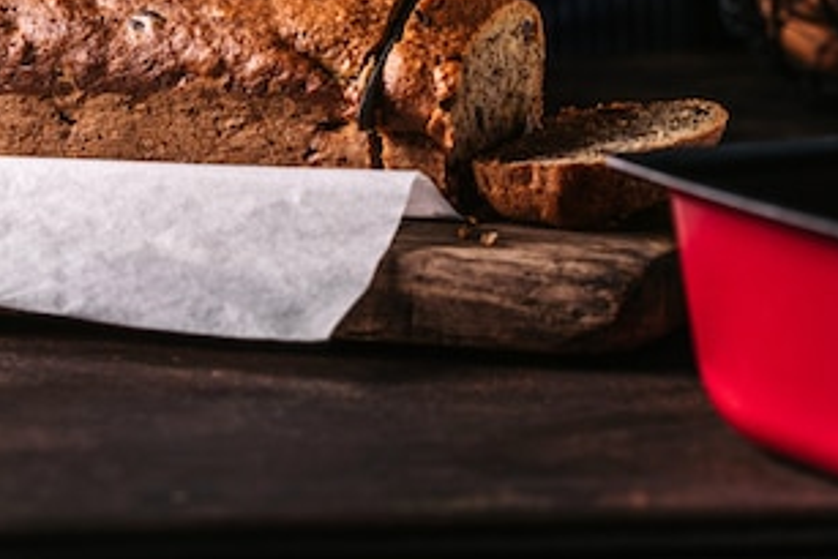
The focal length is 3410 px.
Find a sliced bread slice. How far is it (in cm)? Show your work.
Location: (582, 167)
Endpoints: (484, 200), (727, 113)
Size in the image = sqrt((727 - 484)^2 + (200 - 113)^2) = 258 px
Physical size: about 7.3 cm
Distance from the camera = focal length * physical size / size in the image = 3410 * 7.3 / 258 = 96.5 cm
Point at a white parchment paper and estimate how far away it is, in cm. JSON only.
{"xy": [72, 235], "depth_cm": 93.6}
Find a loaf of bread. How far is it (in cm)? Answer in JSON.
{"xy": [146, 50], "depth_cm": 99.3}
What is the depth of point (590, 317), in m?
0.902
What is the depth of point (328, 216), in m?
0.930
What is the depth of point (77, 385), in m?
0.890
